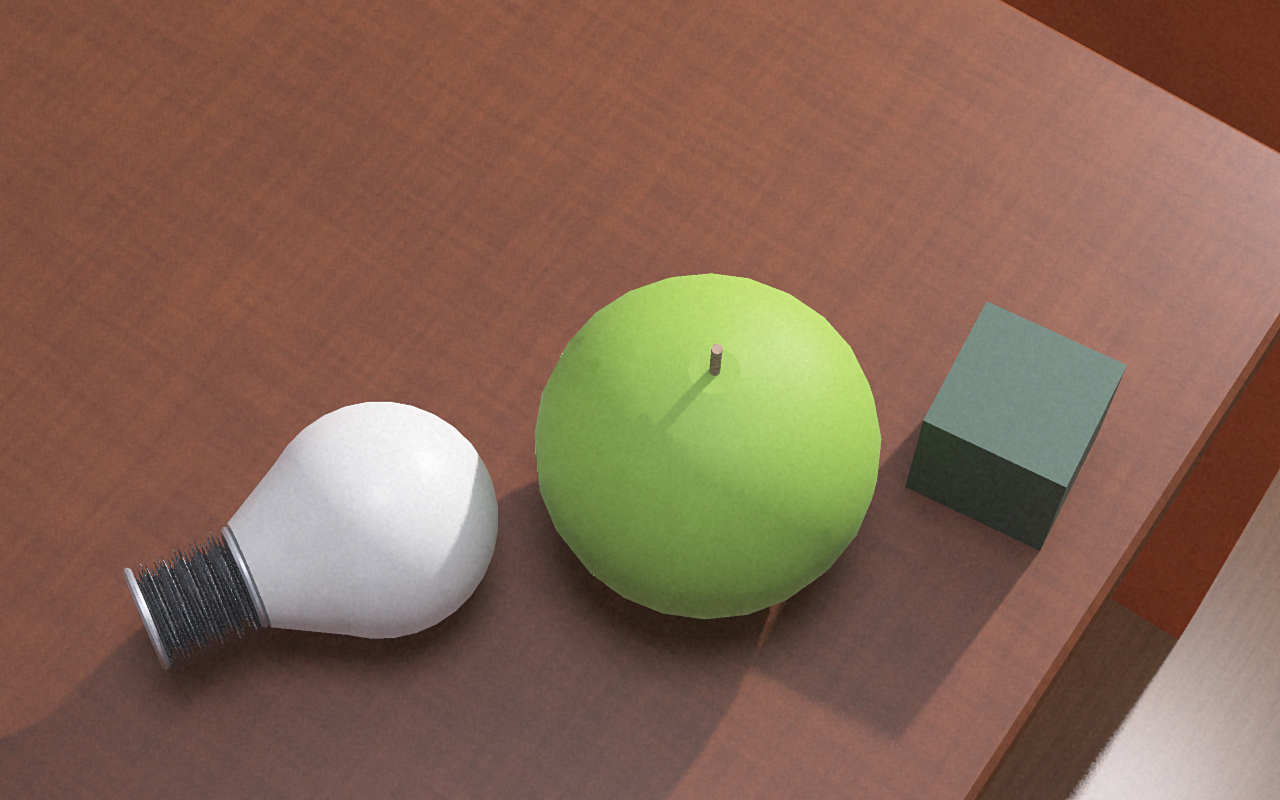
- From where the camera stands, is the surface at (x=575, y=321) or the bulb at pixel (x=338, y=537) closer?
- The bulb at pixel (x=338, y=537).
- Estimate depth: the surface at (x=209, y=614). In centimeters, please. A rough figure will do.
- 55 cm.
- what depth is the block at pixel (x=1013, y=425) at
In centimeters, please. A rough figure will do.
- 57 cm.
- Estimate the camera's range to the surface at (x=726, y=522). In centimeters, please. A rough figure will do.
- 53 cm.
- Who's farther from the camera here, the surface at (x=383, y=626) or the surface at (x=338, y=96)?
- The surface at (x=338, y=96).
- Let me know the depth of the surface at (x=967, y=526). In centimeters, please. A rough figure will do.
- 60 cm.
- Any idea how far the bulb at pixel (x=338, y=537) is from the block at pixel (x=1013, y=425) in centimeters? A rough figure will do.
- 16 cm.
